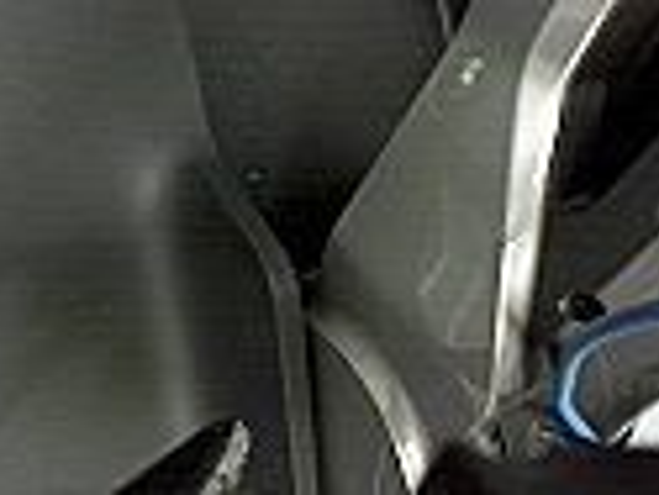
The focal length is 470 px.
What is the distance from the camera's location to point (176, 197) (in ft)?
0.567

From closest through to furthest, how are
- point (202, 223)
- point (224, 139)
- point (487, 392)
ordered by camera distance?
point (487, 392)
point (202, 223)
point (224, 139)

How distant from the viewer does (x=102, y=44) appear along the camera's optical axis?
0.160 meters

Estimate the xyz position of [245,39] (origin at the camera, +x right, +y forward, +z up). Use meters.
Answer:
(-0.041, 0.228, 0.100)

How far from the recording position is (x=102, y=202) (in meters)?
0.163

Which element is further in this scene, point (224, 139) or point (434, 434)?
point (224, 139)

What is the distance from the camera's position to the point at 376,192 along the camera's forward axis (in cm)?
16.2

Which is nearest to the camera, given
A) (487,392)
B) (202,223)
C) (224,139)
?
(487,392)

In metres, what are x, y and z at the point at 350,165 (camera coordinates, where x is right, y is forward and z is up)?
(0.011, 0.268, 0.046)

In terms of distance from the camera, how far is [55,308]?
156 mm

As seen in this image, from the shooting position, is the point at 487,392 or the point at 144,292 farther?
the point at 144,292

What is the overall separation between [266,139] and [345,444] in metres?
0.145

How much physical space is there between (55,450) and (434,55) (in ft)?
0.958

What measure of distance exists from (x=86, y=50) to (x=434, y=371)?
0.513 feet

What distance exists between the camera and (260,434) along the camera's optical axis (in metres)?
0.179

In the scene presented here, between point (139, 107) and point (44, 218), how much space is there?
2.03 inches

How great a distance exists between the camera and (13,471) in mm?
152

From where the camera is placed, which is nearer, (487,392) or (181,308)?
(487,392)

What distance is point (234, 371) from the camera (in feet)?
0.577

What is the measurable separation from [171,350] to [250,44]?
0.149m

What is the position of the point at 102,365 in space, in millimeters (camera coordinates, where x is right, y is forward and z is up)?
(-83, 167, -44)

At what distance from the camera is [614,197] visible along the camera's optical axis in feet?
0.466

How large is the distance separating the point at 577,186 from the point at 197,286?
132 millimetres
